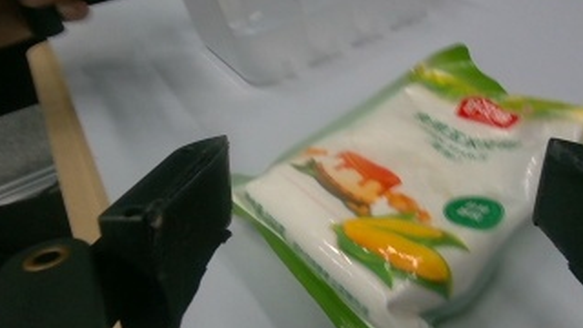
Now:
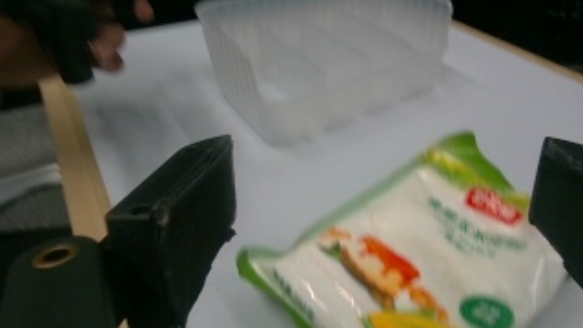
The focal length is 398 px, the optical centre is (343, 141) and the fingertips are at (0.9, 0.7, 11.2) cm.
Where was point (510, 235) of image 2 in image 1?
[504, 137]
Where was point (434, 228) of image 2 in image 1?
[421, 139]
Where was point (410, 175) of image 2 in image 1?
[397, 93]
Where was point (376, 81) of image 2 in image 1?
[357, 5]
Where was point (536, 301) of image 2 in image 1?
[529, 195]
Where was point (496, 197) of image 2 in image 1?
[490, 104]
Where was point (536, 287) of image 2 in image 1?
[529, 181]
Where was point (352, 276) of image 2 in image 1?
[326, 188]
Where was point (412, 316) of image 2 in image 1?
[389, 220]
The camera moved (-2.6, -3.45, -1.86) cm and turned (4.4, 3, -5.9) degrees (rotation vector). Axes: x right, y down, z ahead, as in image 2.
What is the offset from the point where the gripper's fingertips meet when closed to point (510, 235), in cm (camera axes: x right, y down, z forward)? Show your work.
Match in image 1: (504, 137)
Lens distortion: small
With the camera's turn undone = (504, 137) rotated by (-4.4, -3, 5.9) degrees = (479, 183)
Disparity in y = 183 - 235 = -52 px
Pixels from centre = 183 - 141 = 42 px
Depth = (focal length * move down - pixels from centre * move ahead) / disparity = (398 * (-3.45) - 42 * (-1.86)) / (-52) = (-1373.1 - (-78.12)) / (-52) = -1294.98 / (-52) = 24.9 cm
Right of the camera = (x - centre x) * depth / focal length = (510 - 343) * 24.9 / 398 = 10.4 cm
Down from the camera = (y - centre y) * depth / focal length = (235 - 141) * 24.9 / 398 = 5.9 cm
Offset = (right, down, depth) - fingertips = (10.4, 5.9, 24.9) - (0.9, 0.7, 11.2) = (9.5, 5.2, 13.7) cm
Would the fingertips close on that exact spot? no
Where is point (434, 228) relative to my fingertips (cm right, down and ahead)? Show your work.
Match in image 1: (421, 139)
Lens distortion: small
With the camera's turn undone = (421, 139) rotated by (-4.4, -3, 5.9) degrees = (398, 176)
Disparity in y = 176 - 228 = -52 px
Pixels from centre = 176 - 141 = 35 px
Depth = (focal length * move down - pixels from centre * move ahead) / disparity = (398 * (-3.45) - 35 * (-1.86)) / (-52) = (-1373.1 - (-65.1)) / (-52) = -1308 / (-52) = 25.2 cm
Right of the camera = (x - centre x) * depth / focal length = (434 - 343) * 25.2 / 398 = 5.8 cm
Down from the camera = (y - centre y) * depth / focal length = (228 - 141) * 25.2 / 398 = 5.5 cm
Offset = (right, down, depth) - fingertips = (5.8, 5.5, 25.2) - (0.9, 0.7, 11.2) = (4.9, 4.8, 14.0) cm
Would the fingertips close on that exact spot? no
